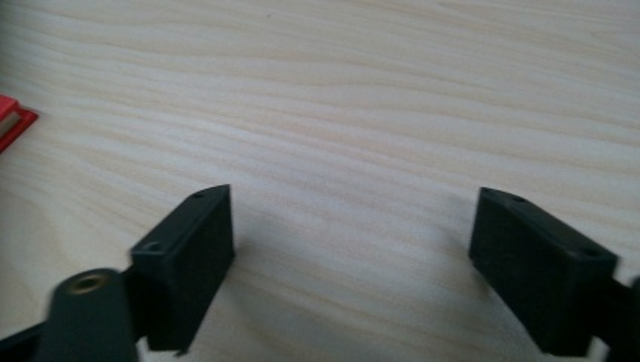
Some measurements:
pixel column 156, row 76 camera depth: 142mm
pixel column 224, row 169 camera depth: 118mm
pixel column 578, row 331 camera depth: 63mm
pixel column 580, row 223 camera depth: 107mm
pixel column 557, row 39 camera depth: 155mm
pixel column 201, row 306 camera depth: 73mm
